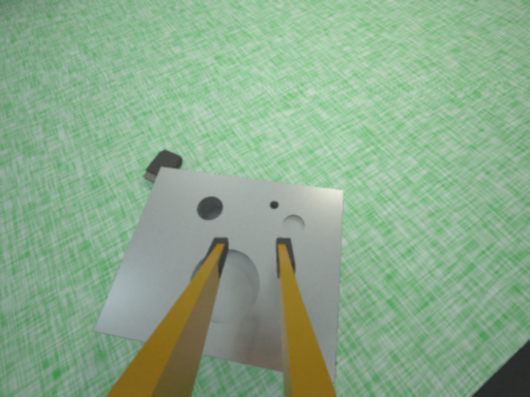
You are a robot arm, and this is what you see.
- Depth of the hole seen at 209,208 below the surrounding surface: 21 mm
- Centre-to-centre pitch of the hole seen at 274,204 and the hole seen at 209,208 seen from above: 53 mm
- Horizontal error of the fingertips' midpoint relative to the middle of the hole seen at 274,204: 45 mm
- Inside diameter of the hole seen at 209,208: 22 mm
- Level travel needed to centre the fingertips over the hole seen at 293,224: 38 mm
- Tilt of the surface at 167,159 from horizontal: 1°
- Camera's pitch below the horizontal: 64°
